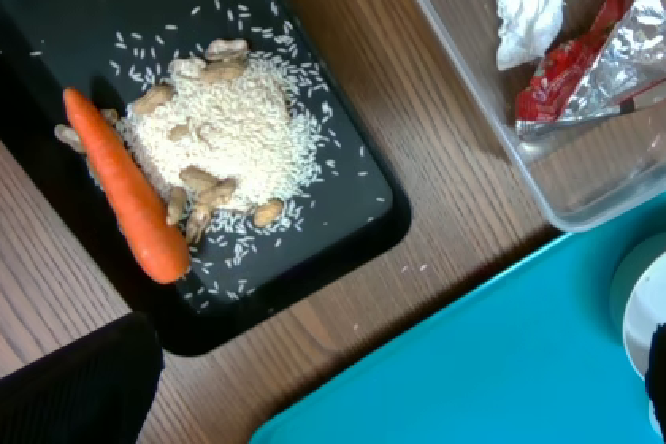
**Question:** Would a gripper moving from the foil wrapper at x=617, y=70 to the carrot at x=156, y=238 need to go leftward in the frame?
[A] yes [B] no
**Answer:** A

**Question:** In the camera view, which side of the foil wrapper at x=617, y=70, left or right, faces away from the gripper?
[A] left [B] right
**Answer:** B

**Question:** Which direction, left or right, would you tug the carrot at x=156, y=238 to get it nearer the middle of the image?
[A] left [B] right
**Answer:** B

